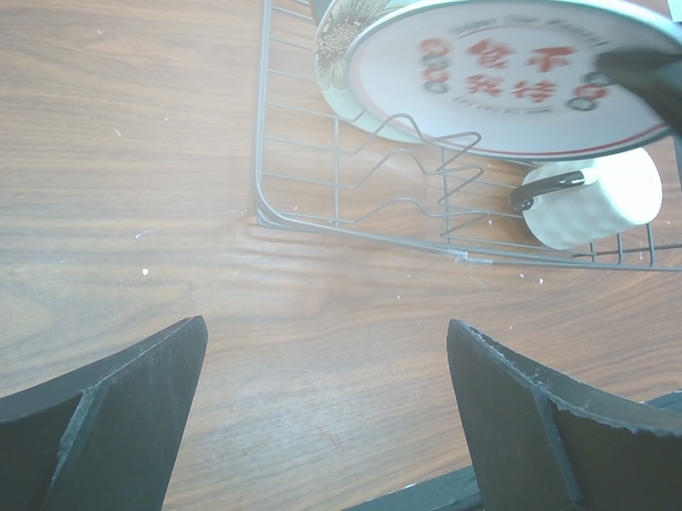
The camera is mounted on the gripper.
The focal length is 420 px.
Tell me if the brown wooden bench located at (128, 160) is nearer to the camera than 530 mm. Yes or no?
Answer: Yes.
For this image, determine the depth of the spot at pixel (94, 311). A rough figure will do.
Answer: 270 mm.
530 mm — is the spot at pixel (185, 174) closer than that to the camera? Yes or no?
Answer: Yes.
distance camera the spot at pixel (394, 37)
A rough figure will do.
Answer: 232 mm.
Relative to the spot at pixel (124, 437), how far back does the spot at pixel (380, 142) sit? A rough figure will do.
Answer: 290 mm.
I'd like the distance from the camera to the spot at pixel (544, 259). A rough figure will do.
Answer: 434 mm.
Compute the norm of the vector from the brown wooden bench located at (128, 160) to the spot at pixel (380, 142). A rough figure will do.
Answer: 211 mm.
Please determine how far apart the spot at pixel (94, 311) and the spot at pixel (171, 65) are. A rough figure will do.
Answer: 193 mm.
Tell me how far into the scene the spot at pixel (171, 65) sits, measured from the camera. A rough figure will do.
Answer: 319 mm.
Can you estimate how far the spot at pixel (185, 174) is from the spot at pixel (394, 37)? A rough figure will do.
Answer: 177 mm.
